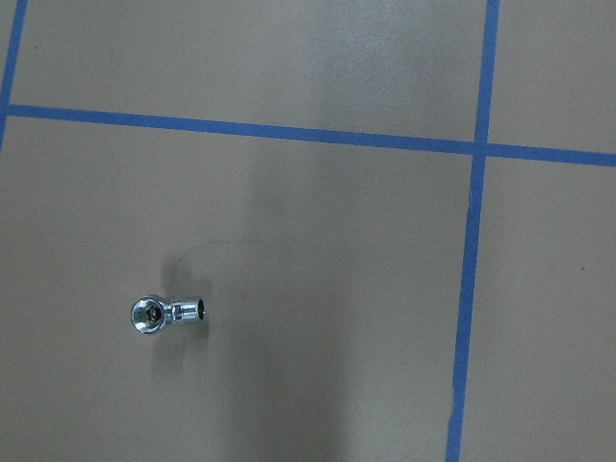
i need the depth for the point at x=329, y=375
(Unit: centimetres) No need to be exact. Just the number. 35
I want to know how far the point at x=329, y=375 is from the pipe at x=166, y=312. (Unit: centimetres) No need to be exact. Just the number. 13
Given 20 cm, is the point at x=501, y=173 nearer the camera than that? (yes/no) no
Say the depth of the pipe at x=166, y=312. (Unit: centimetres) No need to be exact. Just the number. 31
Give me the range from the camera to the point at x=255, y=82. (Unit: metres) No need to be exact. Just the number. 0.37
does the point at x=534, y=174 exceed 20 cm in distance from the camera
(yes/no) yes
